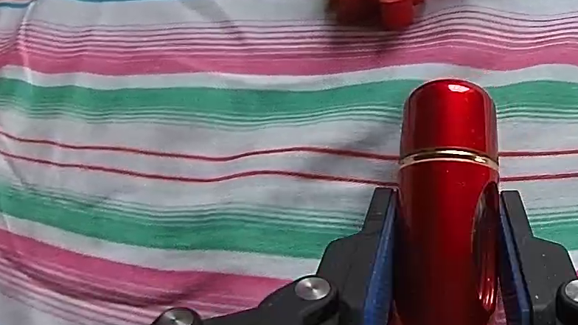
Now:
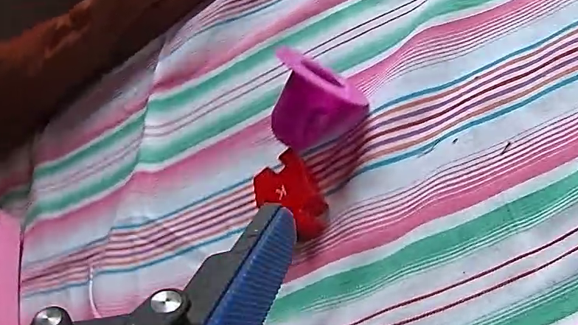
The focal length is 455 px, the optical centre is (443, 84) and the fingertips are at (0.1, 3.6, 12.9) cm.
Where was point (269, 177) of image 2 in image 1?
out of view
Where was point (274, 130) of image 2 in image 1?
out of view
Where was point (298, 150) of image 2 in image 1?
out of view
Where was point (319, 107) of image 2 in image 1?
out of view
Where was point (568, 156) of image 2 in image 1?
out of view
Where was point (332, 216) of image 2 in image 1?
[429, 12]
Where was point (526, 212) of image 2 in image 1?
out of view
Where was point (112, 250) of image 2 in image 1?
out of view
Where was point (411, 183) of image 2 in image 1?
[542, 14]
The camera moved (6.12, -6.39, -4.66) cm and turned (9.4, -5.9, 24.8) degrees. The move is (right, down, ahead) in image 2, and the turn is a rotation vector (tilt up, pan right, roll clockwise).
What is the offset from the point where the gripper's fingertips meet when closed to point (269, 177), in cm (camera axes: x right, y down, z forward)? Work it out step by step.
Match in image 1: out of view, so can't triangulate
Depth by eye ≈ 22.2 cm
Right of the camera ≈ -9.1 cm
Down from the camera ≈ 4.9 cm
From the fingertips = (right, down, depth) - fingertips = (-9.1, 4.9, 22.2) - (0.1, 3.6, 12.9) = (-9.2, 1.3, 9.3) cm
Between the fingers? no
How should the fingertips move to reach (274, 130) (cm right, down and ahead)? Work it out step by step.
Match in image 1: out of view, so can't triangulate
Depth by eye ≈ 23.2 cm
Right of the camera ≈ -9.1 cm
Down from the camera ≈ 2.5 cm
From the fingertips = (right, down, depth) - fingertips = (-9.1, 2.5, 23.2) - (0.1, 3.6, 12.9) = (-9.2, -1.1, 10.3) cm
Between the fingers? no
